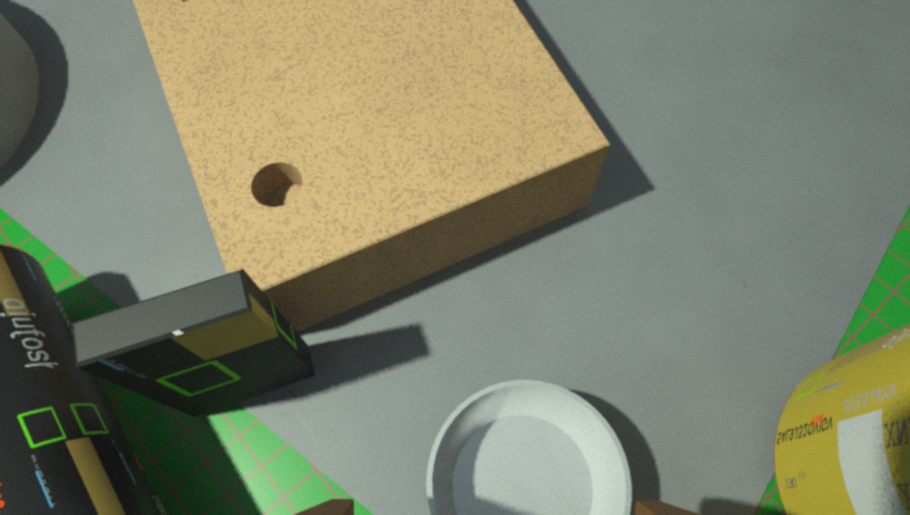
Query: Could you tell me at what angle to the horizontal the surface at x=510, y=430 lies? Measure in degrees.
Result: Approximately 0 degrees
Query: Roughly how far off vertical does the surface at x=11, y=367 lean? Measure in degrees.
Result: Approximately 44 degrees
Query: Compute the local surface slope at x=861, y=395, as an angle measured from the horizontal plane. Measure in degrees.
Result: Approximately 90 degrees
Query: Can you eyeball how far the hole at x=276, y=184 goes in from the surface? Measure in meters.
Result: Approximately 0.012 meters
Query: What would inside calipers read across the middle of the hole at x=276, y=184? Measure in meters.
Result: Approximately 0.014 meters
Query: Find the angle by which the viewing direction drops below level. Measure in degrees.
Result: Approximately 66 degrees
